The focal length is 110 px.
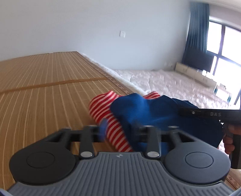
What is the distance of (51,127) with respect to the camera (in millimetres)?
181

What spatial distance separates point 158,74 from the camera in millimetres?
1914

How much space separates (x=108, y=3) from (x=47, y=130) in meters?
1.453

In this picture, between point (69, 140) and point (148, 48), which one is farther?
point (148, 48)

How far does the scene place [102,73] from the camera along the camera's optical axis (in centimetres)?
50.0

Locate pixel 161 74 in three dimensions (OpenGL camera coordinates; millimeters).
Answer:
(765, 398, -1961)

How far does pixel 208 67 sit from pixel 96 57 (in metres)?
2.846

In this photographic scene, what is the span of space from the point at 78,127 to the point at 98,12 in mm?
1318

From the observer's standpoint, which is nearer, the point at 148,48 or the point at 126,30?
the point at 126,30

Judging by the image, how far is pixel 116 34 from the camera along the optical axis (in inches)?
50.54

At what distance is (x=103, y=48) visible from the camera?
1279 millimetres

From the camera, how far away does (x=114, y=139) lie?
0.489 ft

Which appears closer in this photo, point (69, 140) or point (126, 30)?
point (69, 140)

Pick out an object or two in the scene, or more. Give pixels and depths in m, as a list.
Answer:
- bamboo mat [45, 84]: 0.322 m
- pale wall [90, 27]: 1.054 m
- blue curtain [195, 29]: 2.260 m

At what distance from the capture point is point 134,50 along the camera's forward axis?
1.560 m

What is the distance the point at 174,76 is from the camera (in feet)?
6.917

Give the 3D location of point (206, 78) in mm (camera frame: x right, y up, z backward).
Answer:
(2084, 445, -2127)

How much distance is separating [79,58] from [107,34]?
70.2cm
